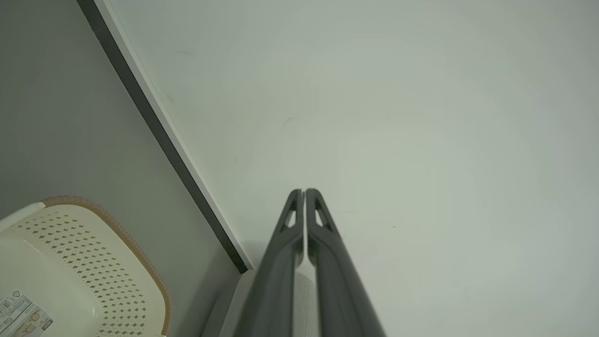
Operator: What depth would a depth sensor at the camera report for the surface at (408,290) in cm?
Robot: around 87 cm
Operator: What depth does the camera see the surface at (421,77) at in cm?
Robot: around 51 cm
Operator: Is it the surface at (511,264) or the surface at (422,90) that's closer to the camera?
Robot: the surface at (422,90)
